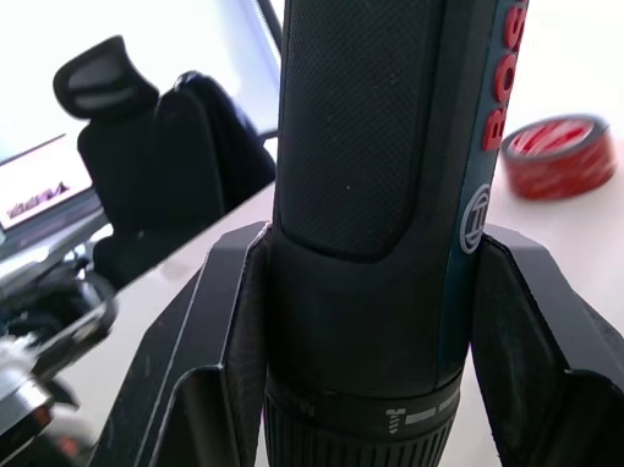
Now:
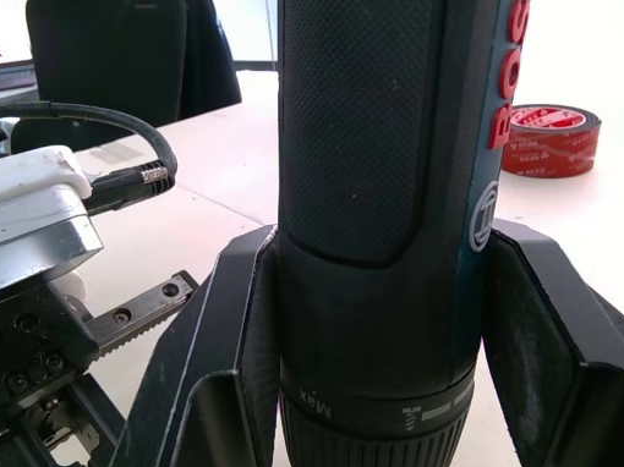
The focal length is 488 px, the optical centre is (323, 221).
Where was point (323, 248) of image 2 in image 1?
on the gripper
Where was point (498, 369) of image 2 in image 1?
on the gripper
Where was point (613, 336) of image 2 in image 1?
on the gripper
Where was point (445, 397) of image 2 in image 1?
on the gripper
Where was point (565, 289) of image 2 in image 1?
on the gripper
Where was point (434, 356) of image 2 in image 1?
on the gripper
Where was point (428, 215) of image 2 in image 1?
on the gripper
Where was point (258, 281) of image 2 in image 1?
on the gripper
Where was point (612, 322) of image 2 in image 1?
on the gripper
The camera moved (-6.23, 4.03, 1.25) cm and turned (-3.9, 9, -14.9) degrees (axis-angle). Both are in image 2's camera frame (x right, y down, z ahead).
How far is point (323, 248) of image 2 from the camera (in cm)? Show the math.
Same point in image 1: it moves with the camera, so can't triangulate
Estimated depth ≈ 7.3 cm
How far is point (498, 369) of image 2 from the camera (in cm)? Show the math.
Same point in image 1: it moves with the camera, so can't triangulate
Estimated depth ≈ 7.8 cm
